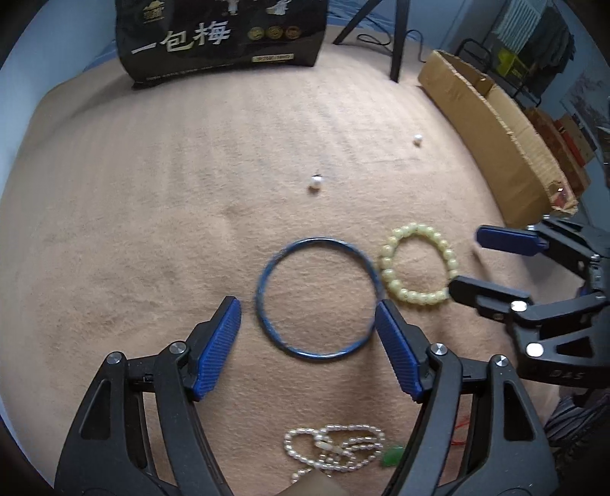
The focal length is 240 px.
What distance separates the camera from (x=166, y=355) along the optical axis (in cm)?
6.7

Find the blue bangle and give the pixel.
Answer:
[317,297]

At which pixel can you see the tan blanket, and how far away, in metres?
[133,229], 0.122 metres

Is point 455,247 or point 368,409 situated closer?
point 368,409

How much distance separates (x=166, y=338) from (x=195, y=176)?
0.343ft

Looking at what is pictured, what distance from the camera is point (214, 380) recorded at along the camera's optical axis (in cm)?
7.5

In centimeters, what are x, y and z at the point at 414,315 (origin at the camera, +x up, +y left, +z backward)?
(-4.6, -6.7, -12.9)

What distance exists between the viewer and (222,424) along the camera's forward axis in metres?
0.09

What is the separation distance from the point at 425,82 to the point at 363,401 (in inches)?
14.26

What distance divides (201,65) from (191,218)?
0.638 ft

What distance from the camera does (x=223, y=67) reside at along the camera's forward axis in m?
0.20

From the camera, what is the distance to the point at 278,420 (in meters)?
0.10

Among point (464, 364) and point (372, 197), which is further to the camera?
point (372, 197)

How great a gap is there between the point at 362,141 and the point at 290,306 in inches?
5.59

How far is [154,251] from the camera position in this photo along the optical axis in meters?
0.12

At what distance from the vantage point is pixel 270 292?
12.3 cm

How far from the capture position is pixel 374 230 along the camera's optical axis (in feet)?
0.48

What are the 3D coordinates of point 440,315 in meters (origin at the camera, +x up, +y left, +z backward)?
(-0.049, -0.088, -0.131)

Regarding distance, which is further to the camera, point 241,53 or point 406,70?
point 406,70

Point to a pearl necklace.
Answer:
(335,446)
